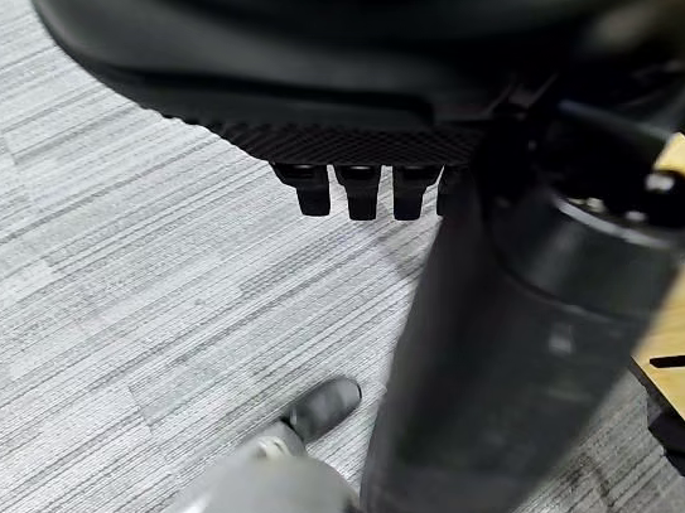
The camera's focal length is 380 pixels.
Operator: Give me the range from the camera to the surface at (242, 285). [metres] Number only.
Robot: 0.645
Operator: Which is at a greater distance from the camera, the surface at (511, 441) or the surface at (30, 195)?
Robot: surface at (30, 195)
Operator: How far is the surface at (654, 458) from me, looking through this camera, in metres? Number only.
Robot: 0.549
Operator: depth from camera for the surface at (512, 311)
[metres] Number only.
Robot: 0.054
Operator: Am I right that the surface at (640, 412) is closer to the camera than the surface at (510, 293), or not?
Robot: no
